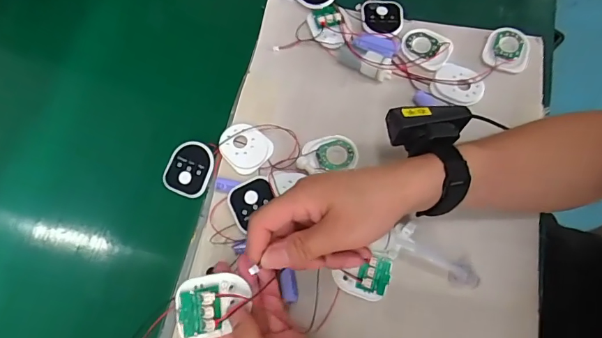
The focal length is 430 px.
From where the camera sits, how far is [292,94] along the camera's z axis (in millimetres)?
495

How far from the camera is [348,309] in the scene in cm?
40.3

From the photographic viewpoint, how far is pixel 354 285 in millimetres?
400

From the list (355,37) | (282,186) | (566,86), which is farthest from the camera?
(566,86)

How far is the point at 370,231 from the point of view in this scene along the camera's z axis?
1.035 ft

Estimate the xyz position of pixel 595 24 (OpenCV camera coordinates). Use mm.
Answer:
(1073, -526, 1545)

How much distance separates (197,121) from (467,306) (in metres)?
0.76

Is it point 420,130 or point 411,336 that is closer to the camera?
point 420,130

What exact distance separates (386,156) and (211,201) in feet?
0.64

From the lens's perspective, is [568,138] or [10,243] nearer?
[568,138]

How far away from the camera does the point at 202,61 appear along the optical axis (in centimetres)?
93.6

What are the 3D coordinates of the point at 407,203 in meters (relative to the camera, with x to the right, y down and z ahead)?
(0.082, 0.027, 0.328)

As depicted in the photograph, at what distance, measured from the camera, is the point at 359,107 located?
487 millimetres

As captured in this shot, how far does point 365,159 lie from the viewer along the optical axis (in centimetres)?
46.2

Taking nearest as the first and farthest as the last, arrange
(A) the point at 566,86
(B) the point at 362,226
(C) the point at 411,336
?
(B) the point at 362,226, (C) the point at 411,336, (A) the point at 566,86

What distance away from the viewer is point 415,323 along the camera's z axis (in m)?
0.40

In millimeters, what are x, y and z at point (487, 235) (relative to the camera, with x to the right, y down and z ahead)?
(185, 66, 419)

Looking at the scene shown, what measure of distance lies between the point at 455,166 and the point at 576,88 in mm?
1499

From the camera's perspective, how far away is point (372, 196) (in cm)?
31.7

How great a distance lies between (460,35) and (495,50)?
0.04 m

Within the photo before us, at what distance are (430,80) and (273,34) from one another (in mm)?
196

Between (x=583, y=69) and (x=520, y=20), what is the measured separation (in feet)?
4.16

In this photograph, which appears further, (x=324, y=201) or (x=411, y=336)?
(x=411, y=336)
